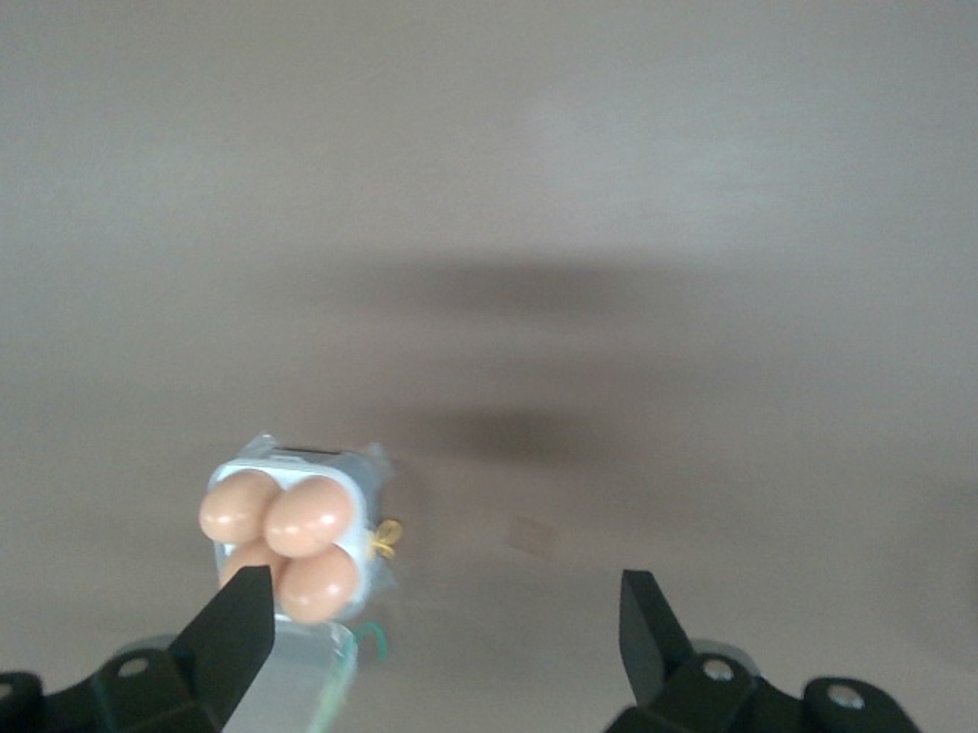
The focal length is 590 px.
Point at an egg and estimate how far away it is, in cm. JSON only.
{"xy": [310, 515], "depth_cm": 33.4}
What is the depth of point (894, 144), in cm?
28.7
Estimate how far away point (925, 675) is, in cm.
34.3
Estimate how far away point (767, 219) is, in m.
0.305
